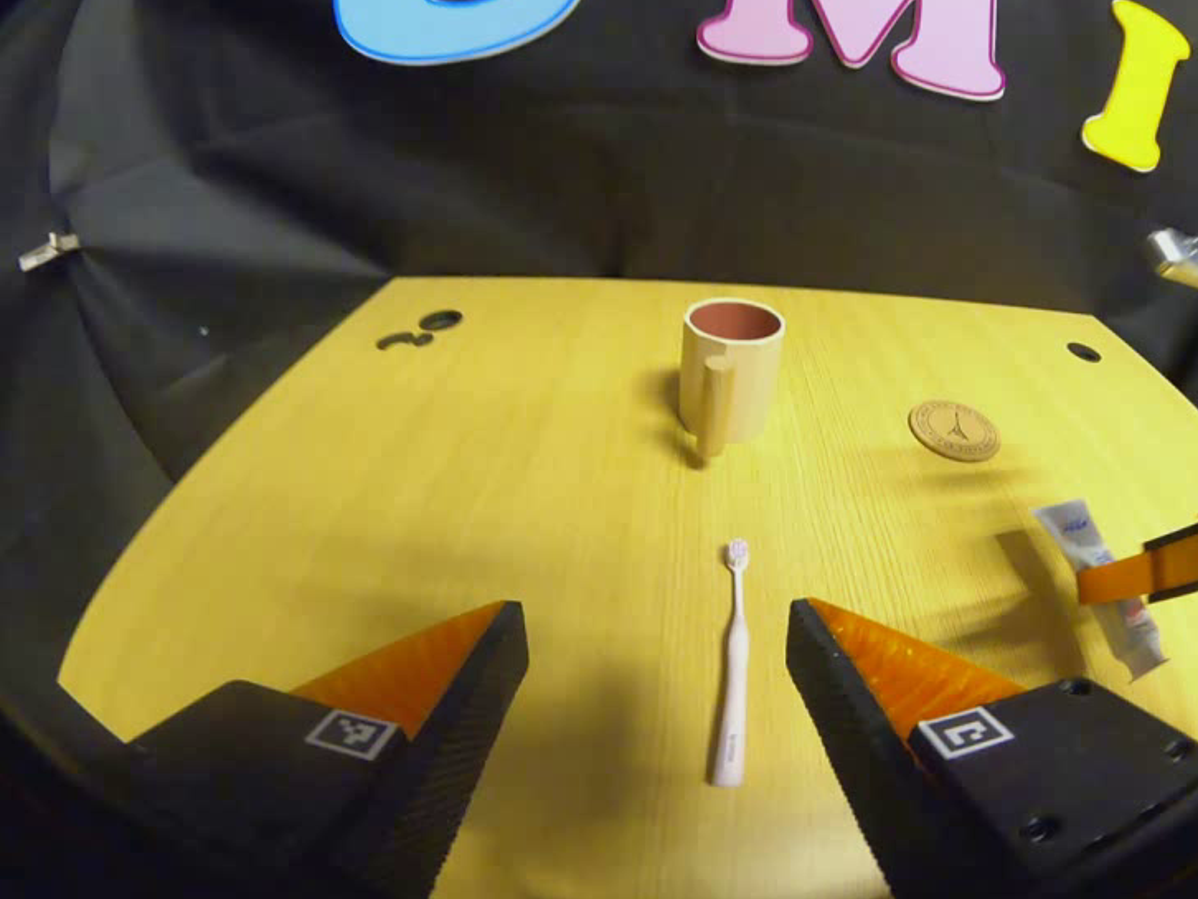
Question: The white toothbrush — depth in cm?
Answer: about 17.9 centimeters

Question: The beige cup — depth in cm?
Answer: about 43.8 centimeters

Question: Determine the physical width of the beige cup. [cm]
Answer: about 7.3 centimeters

